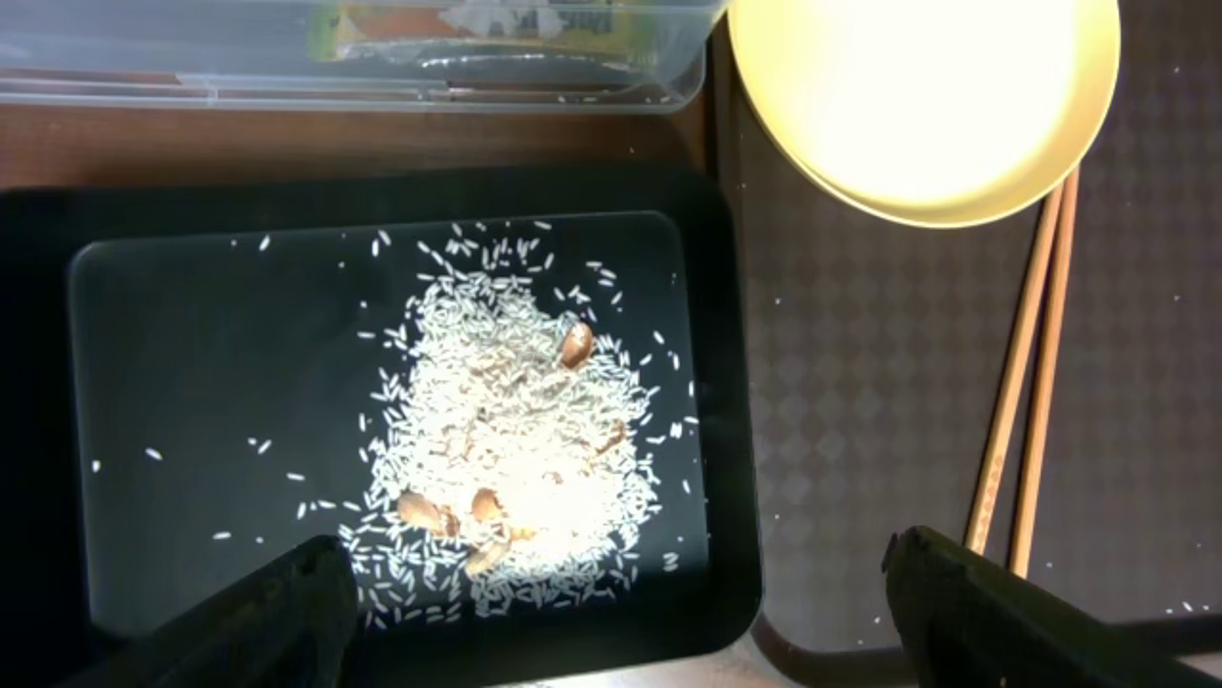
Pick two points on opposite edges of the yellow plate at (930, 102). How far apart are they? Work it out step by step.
Physical span ≈ 15.8 cm
Opposite edges: (757, 113), (1104, 113)
Apparent span = 1104 − 757 = 347 px
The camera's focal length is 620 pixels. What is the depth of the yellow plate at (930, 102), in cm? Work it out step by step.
Distance = focal length × physical span ÷ apparent span = 620 × 15.8 ÷ 347 = 28.2 cm
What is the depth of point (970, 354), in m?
0.287
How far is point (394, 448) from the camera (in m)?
0.253
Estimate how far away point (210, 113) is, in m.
0.248
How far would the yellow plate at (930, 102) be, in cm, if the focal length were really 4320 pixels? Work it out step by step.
Distance = focal length × physical span ÷ apparent span = 4320 × 15.8 ÷ 347 = 196.7 cm
